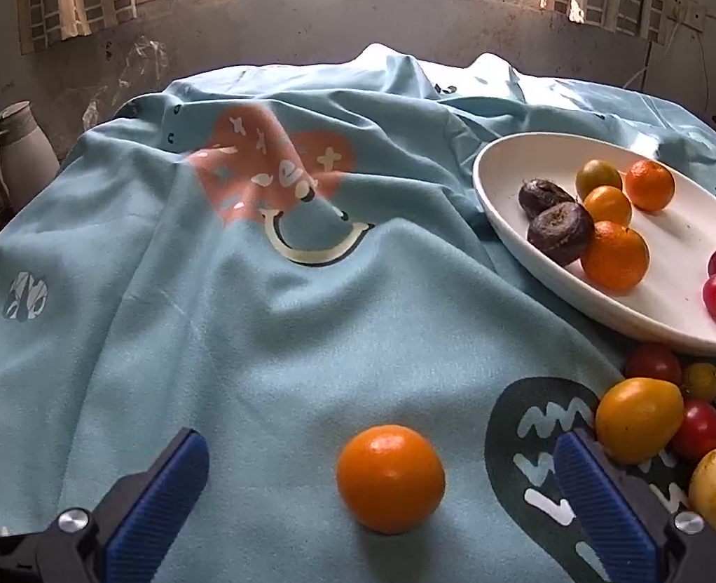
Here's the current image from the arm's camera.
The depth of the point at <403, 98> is 14.1 inches.
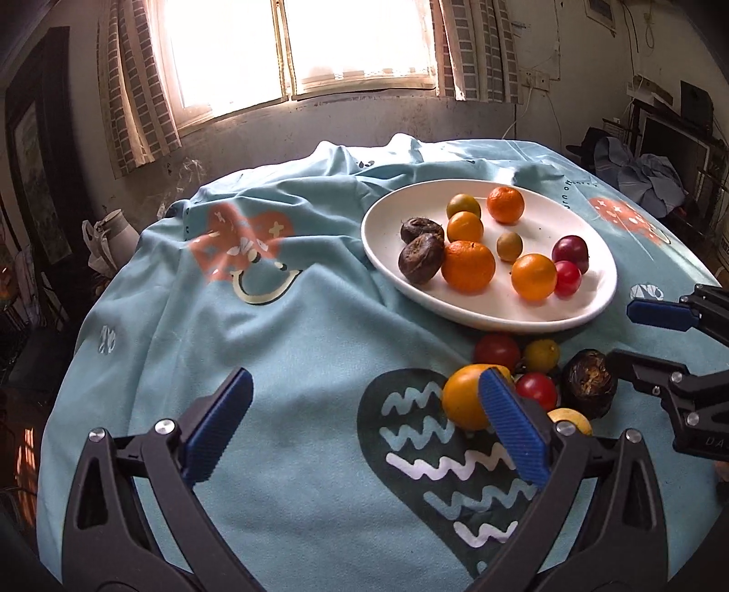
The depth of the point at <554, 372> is 6.1 inches.
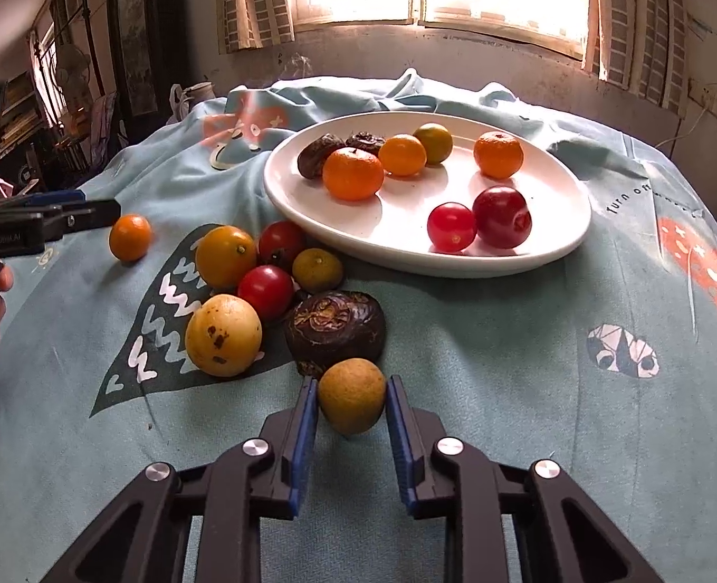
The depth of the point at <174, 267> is 8.2 inches.
